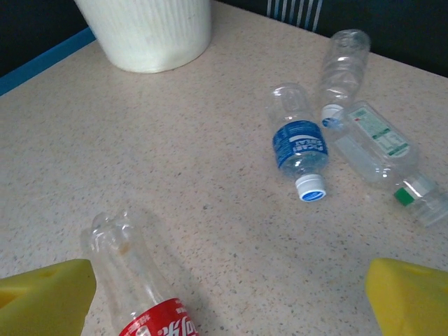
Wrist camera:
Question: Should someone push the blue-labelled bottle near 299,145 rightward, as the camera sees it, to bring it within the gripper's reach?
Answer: no

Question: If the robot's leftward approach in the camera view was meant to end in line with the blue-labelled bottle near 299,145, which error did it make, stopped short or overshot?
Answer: overshot

